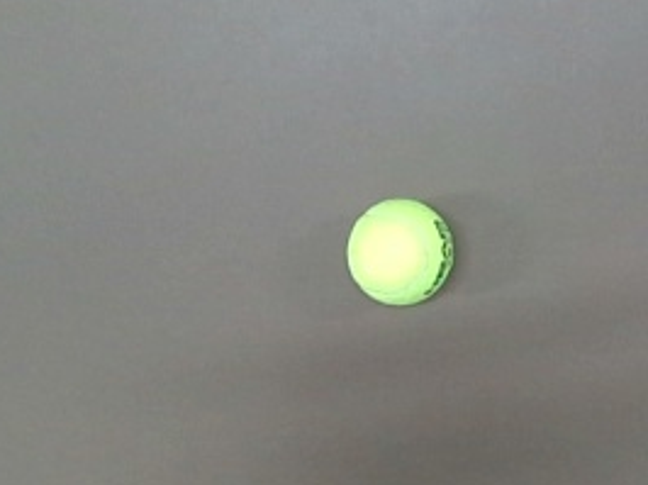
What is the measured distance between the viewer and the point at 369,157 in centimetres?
60.4

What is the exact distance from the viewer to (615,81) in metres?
0.57

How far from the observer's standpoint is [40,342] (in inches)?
26.18

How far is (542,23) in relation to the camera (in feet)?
1.86

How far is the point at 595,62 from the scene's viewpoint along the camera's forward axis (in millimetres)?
566

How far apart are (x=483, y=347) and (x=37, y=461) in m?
0.31

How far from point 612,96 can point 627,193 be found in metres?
0.06

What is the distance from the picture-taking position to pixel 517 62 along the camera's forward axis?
0.57 meters

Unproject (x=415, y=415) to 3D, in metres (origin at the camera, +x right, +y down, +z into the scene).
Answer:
(0.062, 0.115, 0.633)

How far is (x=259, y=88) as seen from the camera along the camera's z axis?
0.61 m

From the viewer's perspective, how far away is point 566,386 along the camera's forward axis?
610mm

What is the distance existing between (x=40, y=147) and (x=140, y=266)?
0.329ft

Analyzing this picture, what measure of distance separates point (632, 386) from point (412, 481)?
16.0 cm

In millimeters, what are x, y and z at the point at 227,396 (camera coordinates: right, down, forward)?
(-62, 102, 650)

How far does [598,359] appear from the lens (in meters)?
0.60

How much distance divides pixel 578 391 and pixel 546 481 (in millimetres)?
66

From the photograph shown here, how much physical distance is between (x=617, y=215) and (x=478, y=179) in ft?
0.30

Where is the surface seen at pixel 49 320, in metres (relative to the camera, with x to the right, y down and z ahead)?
(-0.179, 0.051, 0.661)
